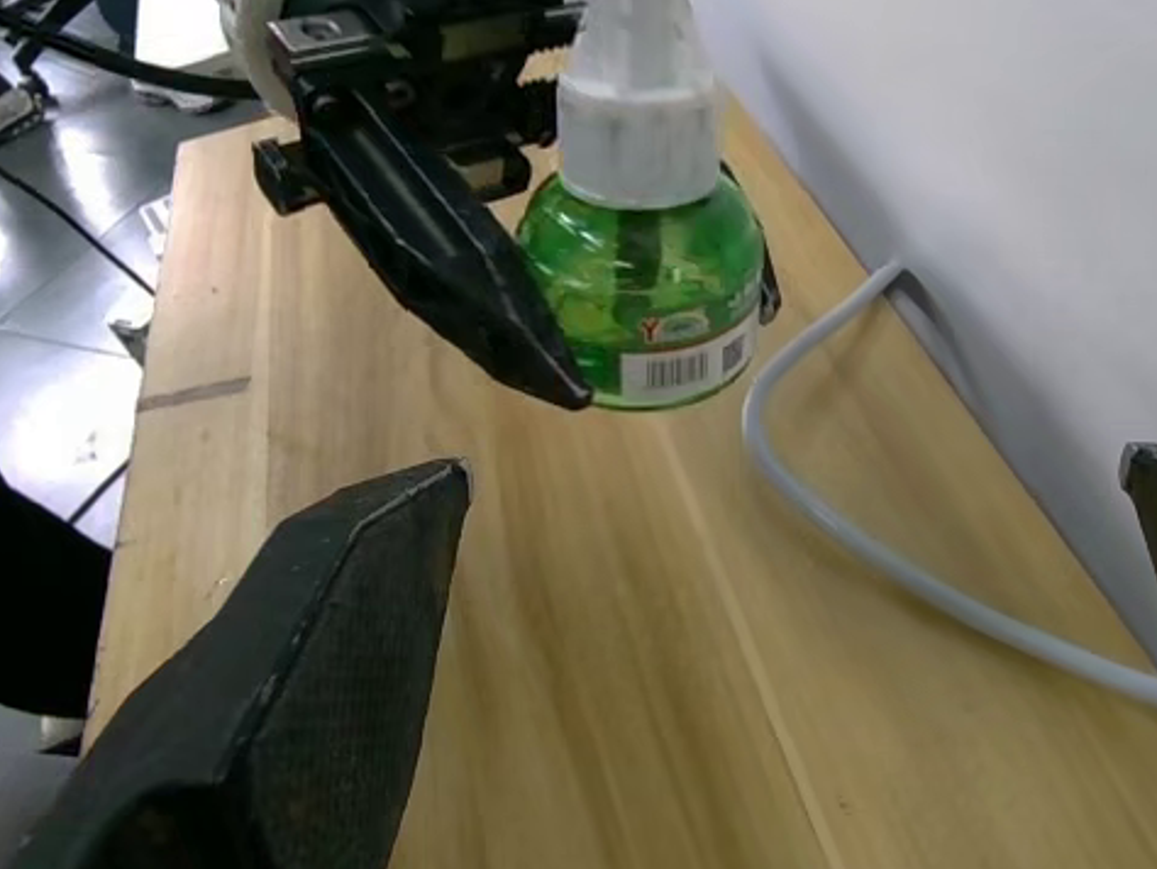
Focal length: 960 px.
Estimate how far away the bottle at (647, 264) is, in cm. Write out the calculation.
Real size ≈ 6.4 cm
Opposite edges: (582, 30), (686, 402)
Size in pixels = sqrt((686 - 582)^2 + (402 - 30)^2) = 386 px
Distance from the camera = focal length * real size / size in pixels = 960 * 6.4 / 386 = 15.9 cm
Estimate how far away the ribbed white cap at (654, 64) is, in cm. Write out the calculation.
Real size ≈ 2.1 cm
Opposite edges: (569, 64), (706, 64)
Size in pixels = 706 - 569 = 137 px
Distance from the camera = focal length * real size / size in pixels = 960 * 2.1 / 137 = 14.7 cm
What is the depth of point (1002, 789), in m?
0.242
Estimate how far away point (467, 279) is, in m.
0.158
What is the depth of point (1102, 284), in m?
0.277
